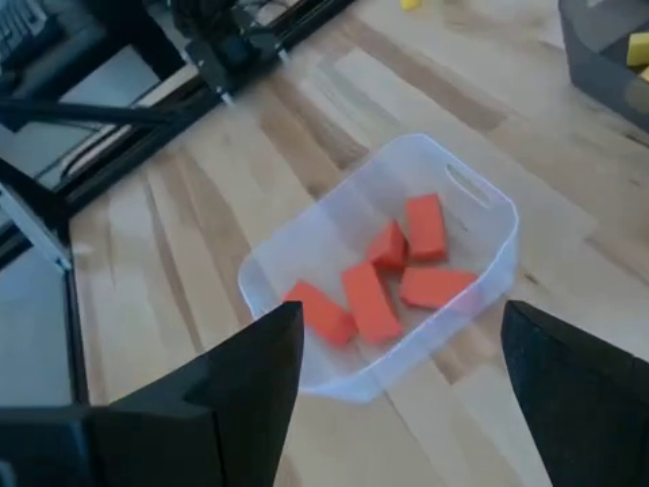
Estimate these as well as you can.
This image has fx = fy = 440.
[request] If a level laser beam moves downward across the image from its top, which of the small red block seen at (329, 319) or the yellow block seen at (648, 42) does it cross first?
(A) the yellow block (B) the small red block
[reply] A
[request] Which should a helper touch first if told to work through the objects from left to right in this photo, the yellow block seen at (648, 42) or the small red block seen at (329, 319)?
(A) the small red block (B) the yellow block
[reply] A
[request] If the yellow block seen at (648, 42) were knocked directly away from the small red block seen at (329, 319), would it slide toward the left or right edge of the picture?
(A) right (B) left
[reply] A
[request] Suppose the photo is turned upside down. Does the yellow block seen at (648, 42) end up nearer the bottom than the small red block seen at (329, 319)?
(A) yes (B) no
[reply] A
